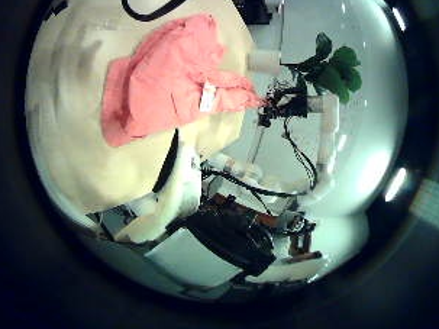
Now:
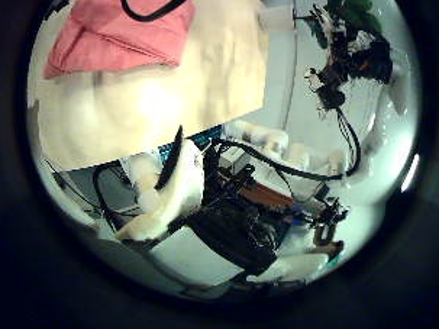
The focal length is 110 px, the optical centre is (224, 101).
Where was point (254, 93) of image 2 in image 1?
[235, 127]
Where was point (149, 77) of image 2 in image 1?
[156, 138]
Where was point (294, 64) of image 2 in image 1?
hidden
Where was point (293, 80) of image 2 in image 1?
hidden
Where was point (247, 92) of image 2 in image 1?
[230, 128]
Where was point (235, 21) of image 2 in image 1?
[229, 67]
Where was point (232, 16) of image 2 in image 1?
[228, 64]
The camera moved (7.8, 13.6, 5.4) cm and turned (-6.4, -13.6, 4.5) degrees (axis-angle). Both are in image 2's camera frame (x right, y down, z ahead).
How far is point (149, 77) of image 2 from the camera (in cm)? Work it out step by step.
In image 1: (156, 138)
Lens distortion: too large to triangulate
Depth by eye ≈ 23.4 cm
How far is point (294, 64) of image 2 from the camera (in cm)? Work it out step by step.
In image 1: hidden, so can't triangulate
Depth by eye ≈ 97.6 cm
